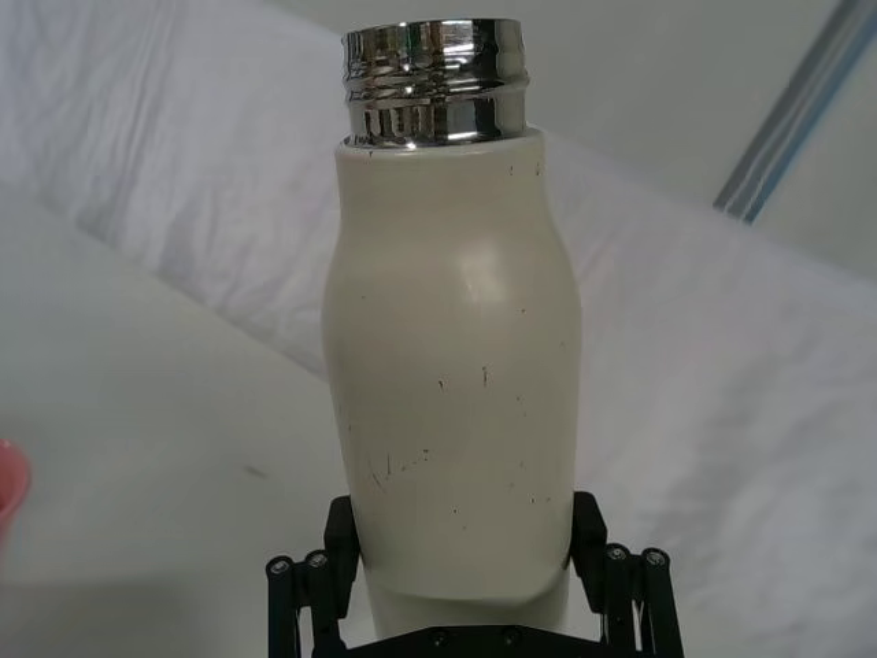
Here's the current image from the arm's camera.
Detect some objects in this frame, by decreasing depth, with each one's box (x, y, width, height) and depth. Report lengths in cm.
white cloth: [0, 0, 877, 658], 48.8 cm
pink cup: [0, 439, 30, 107], 21.3 cm

